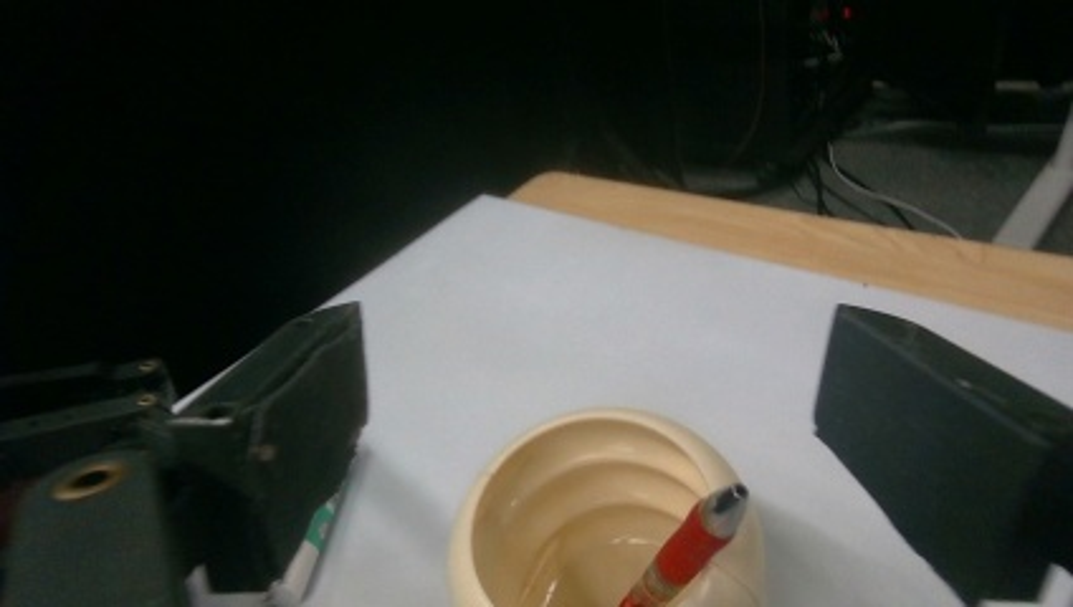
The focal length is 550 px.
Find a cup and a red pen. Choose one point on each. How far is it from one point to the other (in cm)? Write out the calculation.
Cup: at (590, 486), depth ≈ 23.0 cm
Red pen: at (704, 532), depth ≈ 13.3 cm
Difference in the image plane ≈ 2.8 cm
Depth difference = 23.0 - 13.3 = 9.7 cm
Total distance = √(difference in the image plane² + depth difference²) = √(2.8² + 9.7²) = 10.1 cm
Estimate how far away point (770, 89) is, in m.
1.386
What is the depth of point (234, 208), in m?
0.923
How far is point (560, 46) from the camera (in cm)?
137.2
